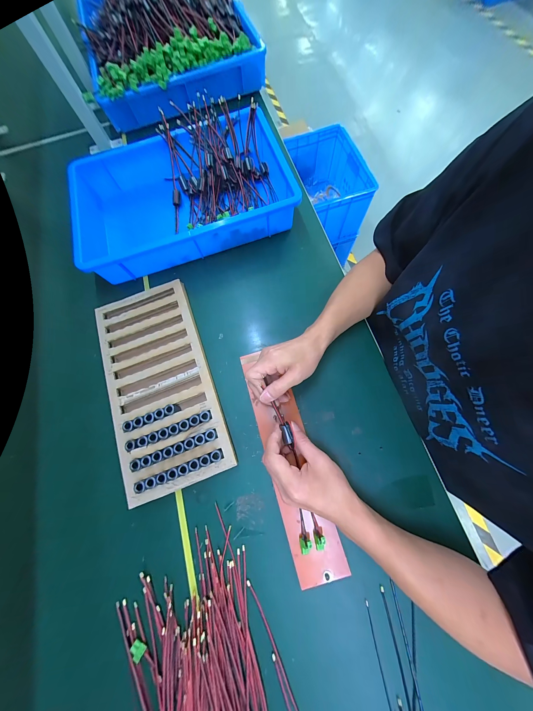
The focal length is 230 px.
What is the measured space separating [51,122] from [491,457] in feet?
3.737

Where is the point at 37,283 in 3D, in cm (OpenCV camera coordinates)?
(-59.8, -18.9, 59.2)

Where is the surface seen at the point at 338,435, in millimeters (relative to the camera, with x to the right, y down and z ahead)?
(117, 130, 369)

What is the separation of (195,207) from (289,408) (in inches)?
18.87

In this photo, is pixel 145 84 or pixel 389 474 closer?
pixel 389 474

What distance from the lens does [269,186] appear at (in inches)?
19.51

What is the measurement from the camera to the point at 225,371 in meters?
0.414

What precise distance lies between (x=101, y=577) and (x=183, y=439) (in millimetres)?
234

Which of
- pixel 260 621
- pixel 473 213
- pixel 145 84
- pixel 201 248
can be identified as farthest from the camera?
pixel 145 84

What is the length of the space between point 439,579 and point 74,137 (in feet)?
3.449

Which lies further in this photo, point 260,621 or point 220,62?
point 220,62

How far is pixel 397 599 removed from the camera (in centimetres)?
30.2

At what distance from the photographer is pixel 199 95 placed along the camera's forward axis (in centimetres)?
43.5

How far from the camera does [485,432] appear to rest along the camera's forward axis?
0.219 m

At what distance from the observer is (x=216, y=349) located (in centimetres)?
42.3

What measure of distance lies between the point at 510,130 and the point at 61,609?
752 mm

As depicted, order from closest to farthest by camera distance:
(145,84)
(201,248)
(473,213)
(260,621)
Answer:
(473,213) < (260,621) < (201,248) < (145,84)

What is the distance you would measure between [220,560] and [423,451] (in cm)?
34.5

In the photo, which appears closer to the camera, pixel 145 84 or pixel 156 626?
pixel 156 626

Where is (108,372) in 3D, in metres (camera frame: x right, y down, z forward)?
(-0.276, 0.029, 0.395)

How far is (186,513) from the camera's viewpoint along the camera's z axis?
354 millimetres

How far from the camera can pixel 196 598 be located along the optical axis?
1.040 ft

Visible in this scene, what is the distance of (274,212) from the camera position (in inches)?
16.23
